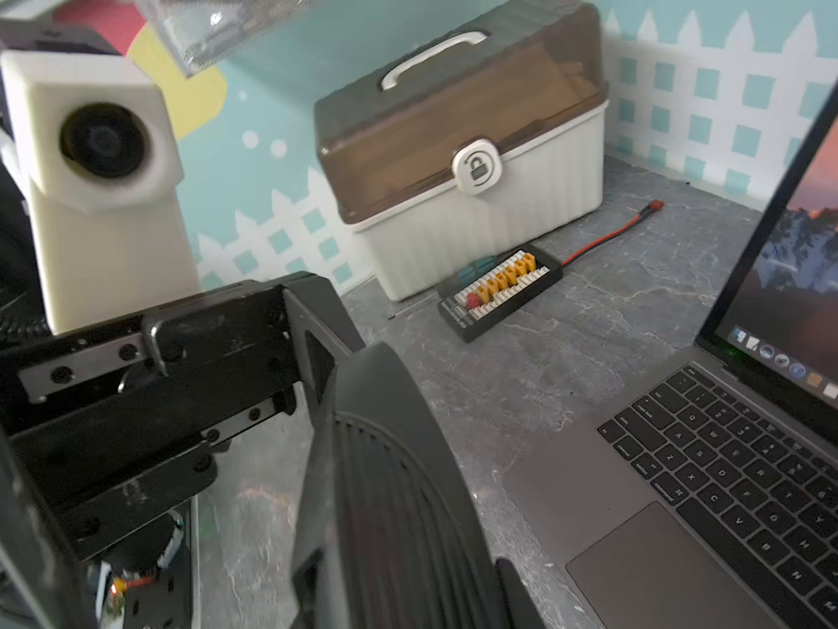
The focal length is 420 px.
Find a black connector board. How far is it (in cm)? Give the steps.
Pixel: (468, 319)
Edge pixels: (445, 319), (543, 251)
Apparent size = √((543 − 445)² + (319 − 251)²) = 119 px
Real size ≈ 14.9 cm
Distance = focal length × real size ÷ apparent size = 420 × 14.9 ÷ 119 = 52.6 cm
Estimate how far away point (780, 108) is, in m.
0.439
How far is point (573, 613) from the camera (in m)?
0.299
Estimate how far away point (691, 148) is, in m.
0.549
